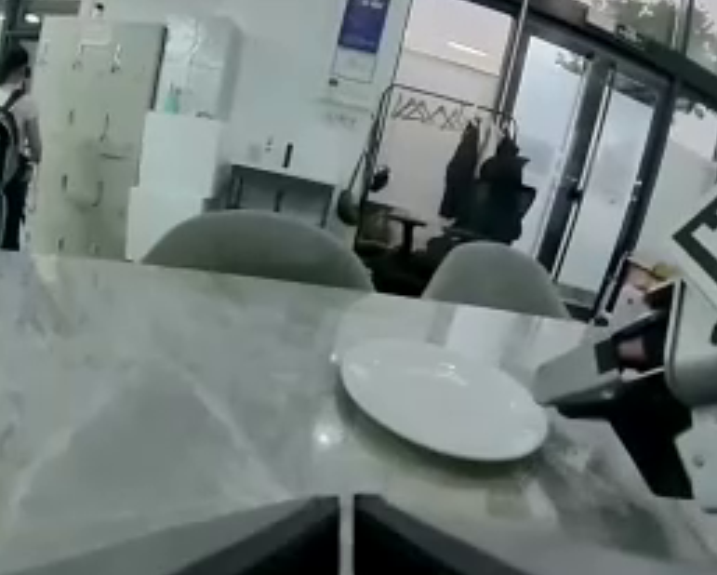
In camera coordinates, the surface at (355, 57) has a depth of 288 cm.
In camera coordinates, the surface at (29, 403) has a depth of 19 cm.
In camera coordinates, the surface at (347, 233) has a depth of 317 cm.
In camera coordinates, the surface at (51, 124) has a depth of 238 cm.
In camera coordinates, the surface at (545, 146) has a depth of 349 cm.
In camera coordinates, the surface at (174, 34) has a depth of 241 cm.
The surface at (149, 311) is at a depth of 33 cm.
